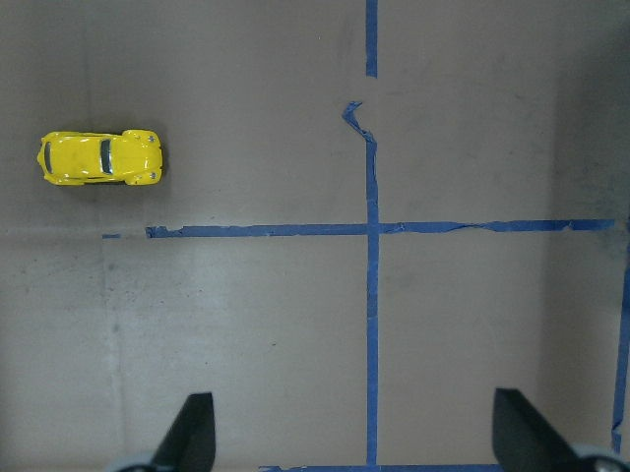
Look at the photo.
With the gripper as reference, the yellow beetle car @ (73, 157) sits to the left.
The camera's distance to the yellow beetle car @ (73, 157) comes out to 376 mm.
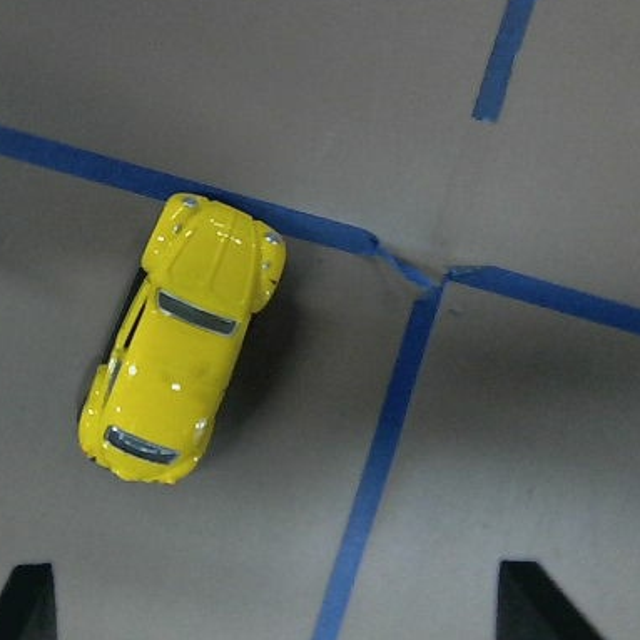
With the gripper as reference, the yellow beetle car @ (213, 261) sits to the left.
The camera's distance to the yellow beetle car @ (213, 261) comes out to 263 mm.
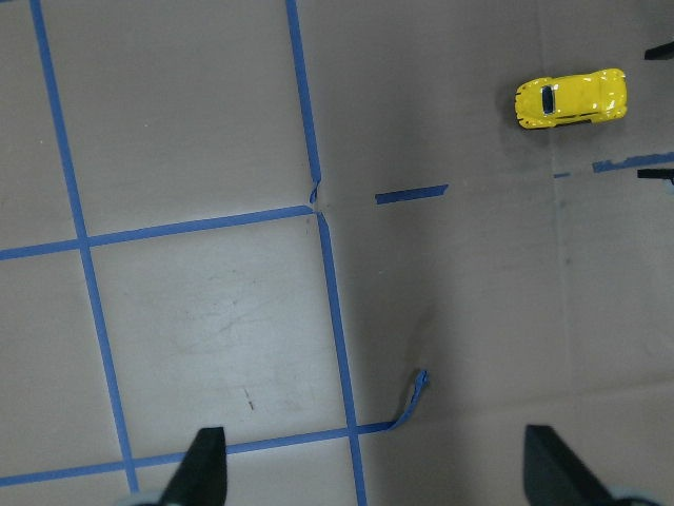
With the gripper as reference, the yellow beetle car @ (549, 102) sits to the right.
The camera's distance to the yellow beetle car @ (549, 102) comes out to 454 mm.
